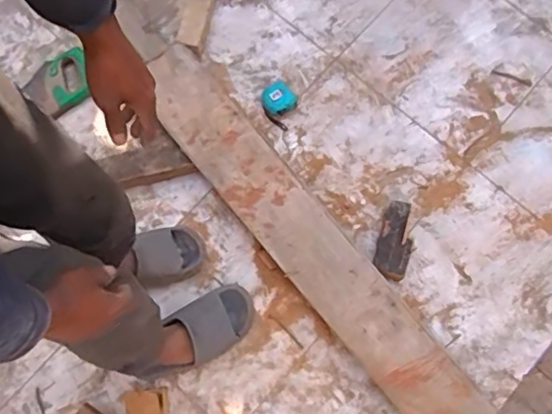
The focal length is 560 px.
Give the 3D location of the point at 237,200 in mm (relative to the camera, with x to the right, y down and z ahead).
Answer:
(-82, -12, 1203)

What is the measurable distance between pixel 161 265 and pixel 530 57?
40.65 inches

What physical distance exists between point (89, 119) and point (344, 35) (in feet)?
2.178

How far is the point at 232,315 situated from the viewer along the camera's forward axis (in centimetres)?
119.4

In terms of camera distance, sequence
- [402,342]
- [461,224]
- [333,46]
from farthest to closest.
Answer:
[333,46]
[461,224]
[402,342]

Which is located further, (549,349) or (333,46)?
(333,46)

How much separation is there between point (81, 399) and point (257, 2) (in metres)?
1.031

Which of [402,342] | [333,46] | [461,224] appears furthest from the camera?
[333,46]

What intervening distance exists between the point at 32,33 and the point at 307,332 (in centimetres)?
99.8

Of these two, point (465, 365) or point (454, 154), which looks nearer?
point (465, 365)

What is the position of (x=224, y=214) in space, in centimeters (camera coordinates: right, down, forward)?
(-11.8, 1.9, 129.3)

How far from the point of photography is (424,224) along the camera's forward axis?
4.172 ft

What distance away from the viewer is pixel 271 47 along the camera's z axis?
4.653ft

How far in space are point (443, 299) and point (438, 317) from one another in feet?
0.138

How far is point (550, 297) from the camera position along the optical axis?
1216 millimetres

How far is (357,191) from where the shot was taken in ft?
4.257

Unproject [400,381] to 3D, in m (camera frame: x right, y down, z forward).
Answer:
(0.251, 0.351, 1.097)

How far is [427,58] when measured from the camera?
1.398m

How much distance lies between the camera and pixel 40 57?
1444 mm

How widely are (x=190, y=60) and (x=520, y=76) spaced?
0.799 m

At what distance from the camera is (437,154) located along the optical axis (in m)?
1.326

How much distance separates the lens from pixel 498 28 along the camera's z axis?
144.4 centimetres

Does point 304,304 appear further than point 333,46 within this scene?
No
